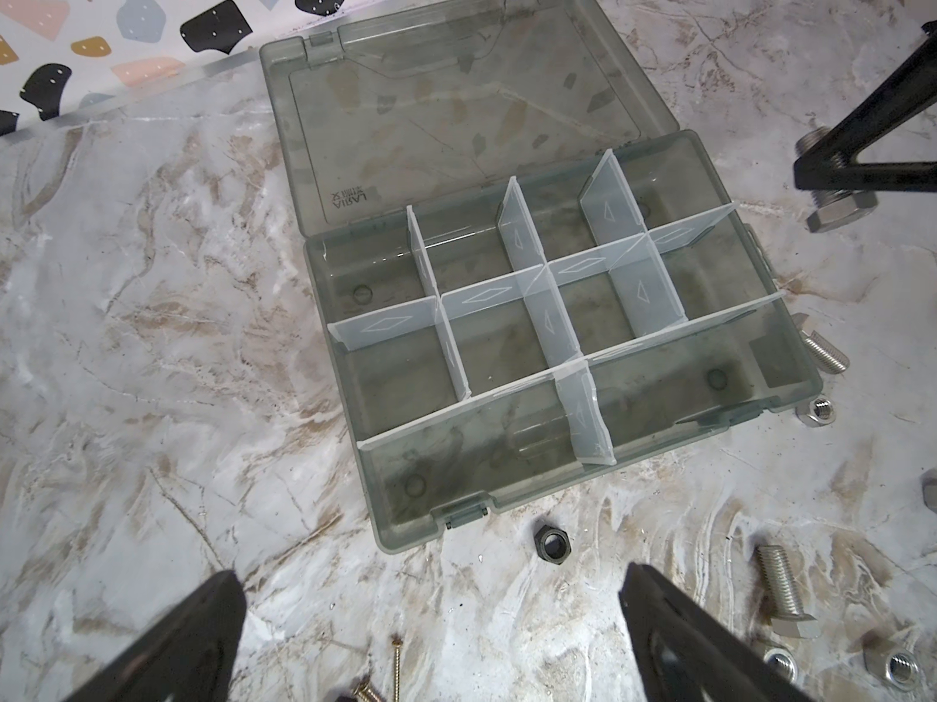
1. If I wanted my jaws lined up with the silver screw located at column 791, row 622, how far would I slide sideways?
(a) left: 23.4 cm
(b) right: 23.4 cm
(b)
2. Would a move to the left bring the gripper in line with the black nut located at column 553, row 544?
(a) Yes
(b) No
(b)
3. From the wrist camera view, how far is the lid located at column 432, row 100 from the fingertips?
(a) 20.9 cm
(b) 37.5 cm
(b)
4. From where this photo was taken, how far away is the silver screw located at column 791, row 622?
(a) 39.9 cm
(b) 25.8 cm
(b)
